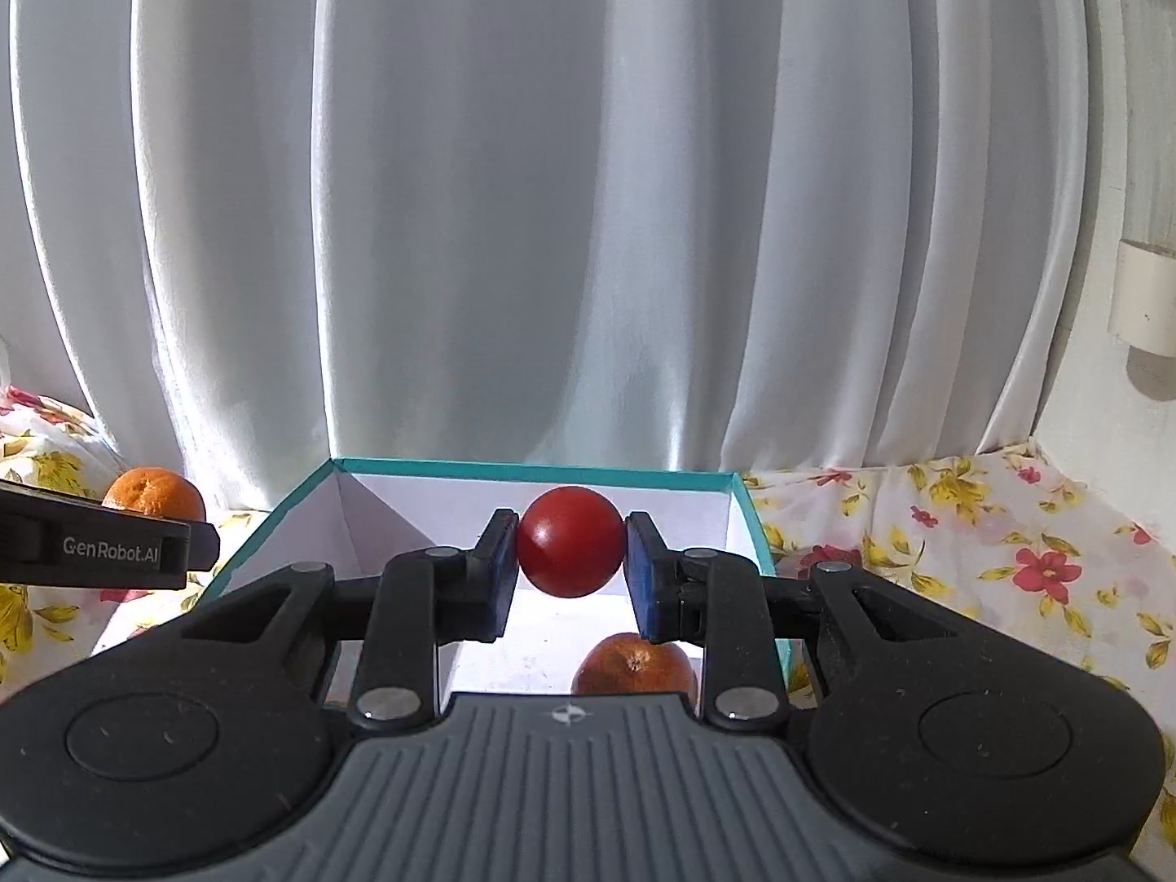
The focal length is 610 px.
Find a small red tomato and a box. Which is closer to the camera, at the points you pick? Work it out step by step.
Small red tomato: pixel (570, 542), depth ≈ 12.8 cm
Box: pixel (358, 513), depth ≈ 41.9 cm
Comparison: 12.8 < 41.9
Answer: small red tomato
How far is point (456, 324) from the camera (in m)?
0.47
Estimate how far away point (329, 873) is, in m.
0.03
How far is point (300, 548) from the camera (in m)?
0.37
